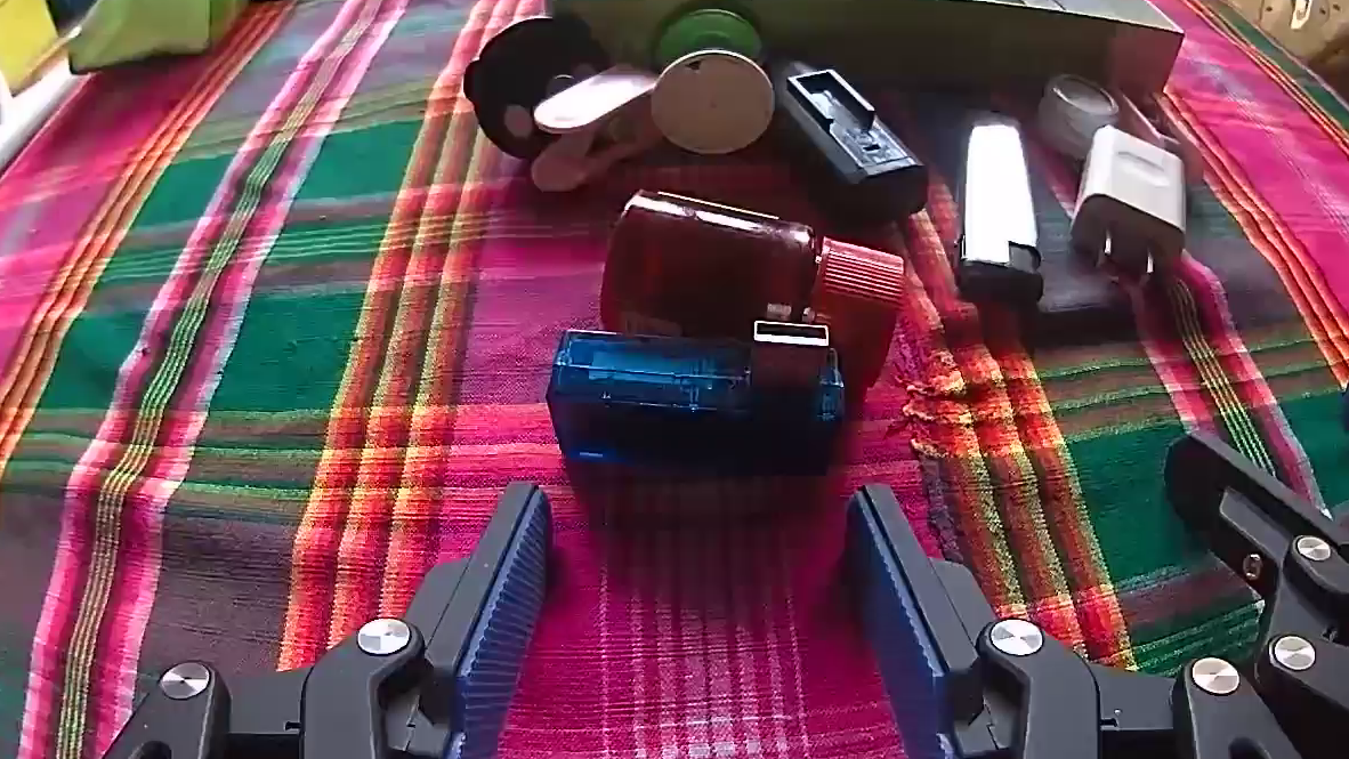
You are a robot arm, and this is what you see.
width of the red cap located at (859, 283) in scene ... 0.016 m.
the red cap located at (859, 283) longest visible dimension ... 0.023 m.
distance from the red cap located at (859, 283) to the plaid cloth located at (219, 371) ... 0.154 m.
